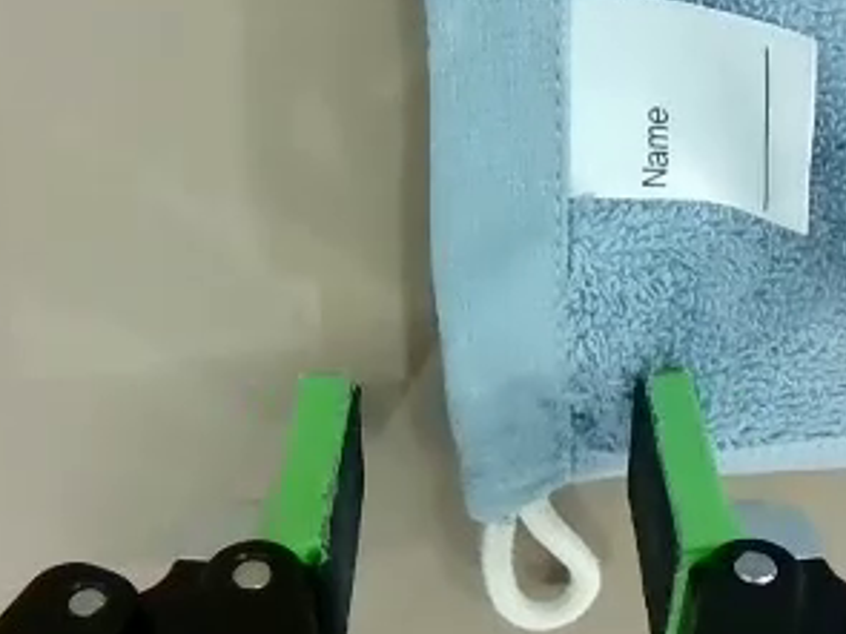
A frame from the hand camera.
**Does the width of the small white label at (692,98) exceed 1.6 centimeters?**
yep

